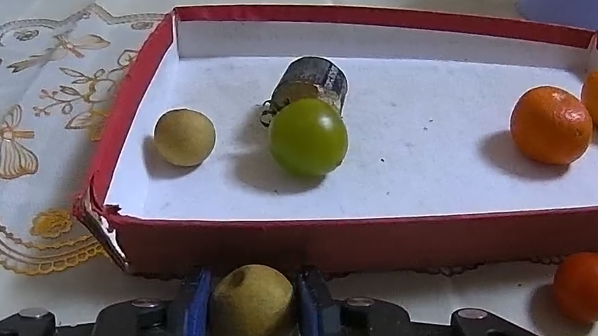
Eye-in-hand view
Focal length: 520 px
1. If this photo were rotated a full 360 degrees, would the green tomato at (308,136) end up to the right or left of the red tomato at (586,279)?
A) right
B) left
B)
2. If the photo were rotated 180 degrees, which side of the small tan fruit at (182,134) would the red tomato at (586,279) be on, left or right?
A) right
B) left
B)
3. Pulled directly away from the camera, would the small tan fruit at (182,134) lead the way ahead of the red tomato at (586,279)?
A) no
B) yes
B)
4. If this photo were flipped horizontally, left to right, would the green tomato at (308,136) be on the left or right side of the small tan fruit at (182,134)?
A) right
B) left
B)
